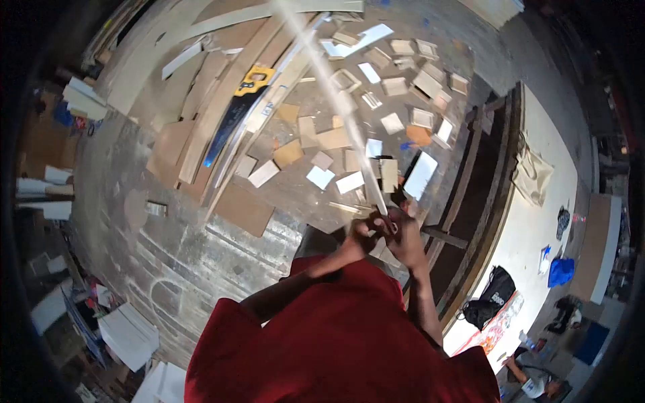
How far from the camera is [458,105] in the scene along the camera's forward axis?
682 millimetres

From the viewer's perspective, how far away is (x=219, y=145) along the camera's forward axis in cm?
60.9

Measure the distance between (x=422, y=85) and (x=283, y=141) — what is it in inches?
21.79

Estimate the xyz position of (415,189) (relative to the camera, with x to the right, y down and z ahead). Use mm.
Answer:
(302, -39, 664)

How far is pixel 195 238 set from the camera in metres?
1.296

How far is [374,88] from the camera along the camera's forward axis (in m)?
0.665

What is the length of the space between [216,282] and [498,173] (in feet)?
6.640

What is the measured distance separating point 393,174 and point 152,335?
7.182ft

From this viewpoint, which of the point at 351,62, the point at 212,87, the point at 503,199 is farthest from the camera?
the point at 503,199

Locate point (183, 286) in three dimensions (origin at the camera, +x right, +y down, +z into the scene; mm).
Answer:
(-1144, 688, 1263)

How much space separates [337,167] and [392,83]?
38.8cm

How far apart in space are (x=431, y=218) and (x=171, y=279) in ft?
6.713

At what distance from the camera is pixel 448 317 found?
762mm

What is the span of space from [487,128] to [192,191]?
2281 mm

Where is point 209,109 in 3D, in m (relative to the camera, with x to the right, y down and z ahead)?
(-0.406, -0.315, 0.586)

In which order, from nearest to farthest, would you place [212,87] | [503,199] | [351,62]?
[212,87]
[351,62]
[503,199]

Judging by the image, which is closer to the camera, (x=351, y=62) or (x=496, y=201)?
(x=351, y=62)

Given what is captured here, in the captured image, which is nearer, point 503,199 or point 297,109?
point 297,109

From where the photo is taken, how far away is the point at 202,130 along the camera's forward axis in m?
0.582

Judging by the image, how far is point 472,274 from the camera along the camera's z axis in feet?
2.525

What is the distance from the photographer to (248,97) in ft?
2.005

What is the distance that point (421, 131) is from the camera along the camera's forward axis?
2.213 feet
